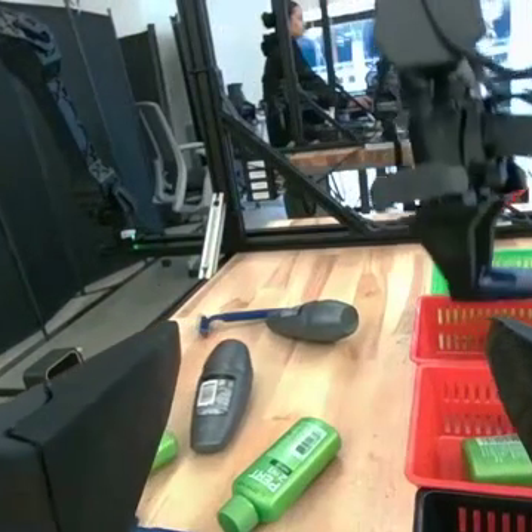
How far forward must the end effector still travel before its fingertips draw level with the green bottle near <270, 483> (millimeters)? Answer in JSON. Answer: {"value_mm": 142}
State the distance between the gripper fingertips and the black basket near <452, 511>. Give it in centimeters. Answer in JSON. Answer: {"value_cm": 18.4}
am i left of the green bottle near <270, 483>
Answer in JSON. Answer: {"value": false}
